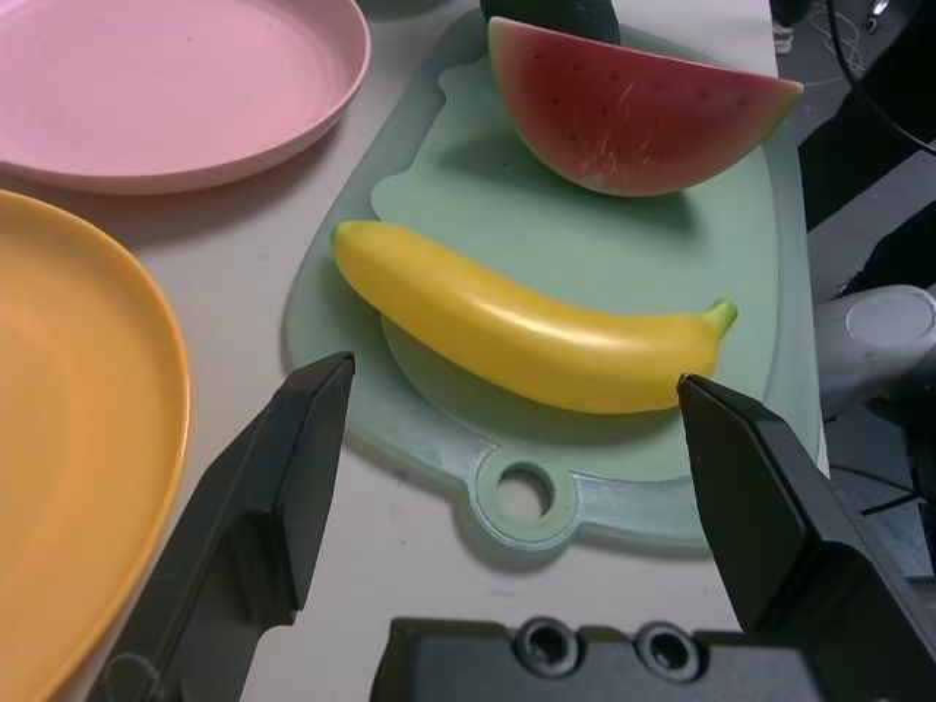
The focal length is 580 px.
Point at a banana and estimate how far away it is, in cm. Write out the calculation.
Location: (527, 329)
Edges: (352, 287), (712, 370)
Span in the image = sqrt((712 - 352)^2 + (370 - 287)^2) = 369 px
True span ≈ 14.0 cm
Depth = focal length * true span / span in the image = 580 * 14.0 / 369 = 22.0 cm
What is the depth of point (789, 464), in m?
0.09
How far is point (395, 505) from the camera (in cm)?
19.5
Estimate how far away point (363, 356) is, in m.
0.22
